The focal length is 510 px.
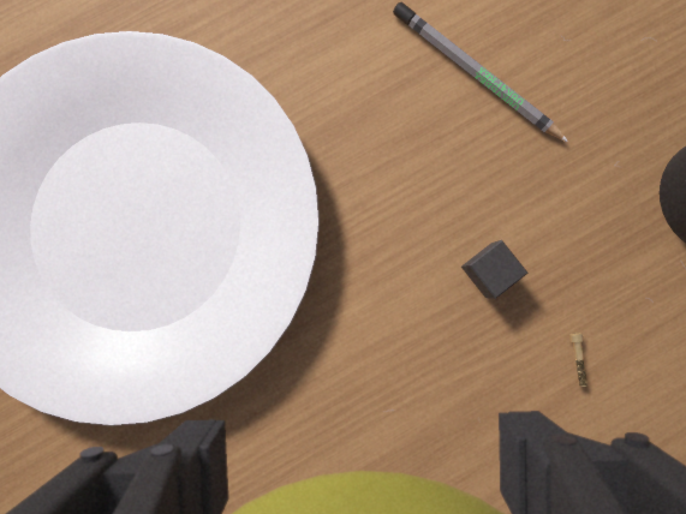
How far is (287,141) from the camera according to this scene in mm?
243

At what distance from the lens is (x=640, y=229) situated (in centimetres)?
25.7

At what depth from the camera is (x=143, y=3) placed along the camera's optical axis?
0.268 m

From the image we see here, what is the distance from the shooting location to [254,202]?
9.96 inches

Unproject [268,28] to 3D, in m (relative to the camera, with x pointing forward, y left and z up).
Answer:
(0.266, 0.040, 0.122)

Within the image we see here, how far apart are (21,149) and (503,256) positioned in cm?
24.3

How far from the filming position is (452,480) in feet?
0.825

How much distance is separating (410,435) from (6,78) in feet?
0.864

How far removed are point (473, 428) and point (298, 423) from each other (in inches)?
3.41

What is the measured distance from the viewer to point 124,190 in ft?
0.846

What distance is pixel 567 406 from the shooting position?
0.253m

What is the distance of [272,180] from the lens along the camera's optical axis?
248mm

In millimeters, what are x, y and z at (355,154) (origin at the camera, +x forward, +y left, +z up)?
(261, -6, 53)

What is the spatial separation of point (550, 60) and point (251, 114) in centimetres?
15.8
